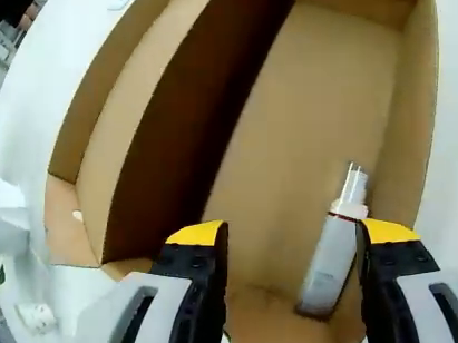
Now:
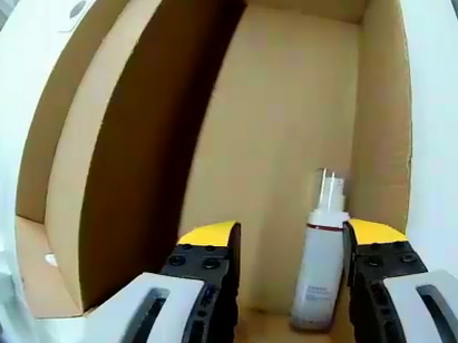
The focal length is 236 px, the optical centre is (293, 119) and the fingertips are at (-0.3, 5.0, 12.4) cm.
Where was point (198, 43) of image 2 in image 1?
[246, 34]
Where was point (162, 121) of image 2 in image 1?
[205, 103]
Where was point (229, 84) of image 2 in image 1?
[270, 75]
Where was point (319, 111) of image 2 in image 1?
[353, 109]
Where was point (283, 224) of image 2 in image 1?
[305, 208]
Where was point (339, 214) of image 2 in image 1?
[358, 206]
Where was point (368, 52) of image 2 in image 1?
[405, 59]
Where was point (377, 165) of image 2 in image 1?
[400, 165]
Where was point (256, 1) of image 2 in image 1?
out of view
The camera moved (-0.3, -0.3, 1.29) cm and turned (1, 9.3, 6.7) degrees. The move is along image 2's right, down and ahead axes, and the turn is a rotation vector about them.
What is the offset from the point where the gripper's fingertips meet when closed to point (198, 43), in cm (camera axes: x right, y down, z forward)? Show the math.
Match in image 1: (246, 34)
Lens distortion: too large to triangulate
Estimated depth ≈ 17.9 cm
Right of the camera ≈ -7.9 cm
Down from the camera ≈ -6.3 cm
From the fingertips = (right, down, depth) - fingertips = (-7.9, -6.3, 17.9) - (-0.3, 5.0, 12.4) = (-7.6, -11.3, 5.5) cm
If I closed now, would that point be between the fingertips? no
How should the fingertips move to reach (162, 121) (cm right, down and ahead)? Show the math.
Match in image 1: (205, 103)
Lens distortion: too large to triangulate
Estimated depth ≈ 14.8 cm
Right of the camera ≈ -9.3 cm
Down from the camera ≈ 0.2 cm
From the fingertips = (right, down, depth) - fingertips = (-9.3, 0.2, 14.8) - (-0.3, 5.0, 12.4) = (-9.0, -4.8, 2.4) cm
If I closed now, would that point be between the fingertips? no
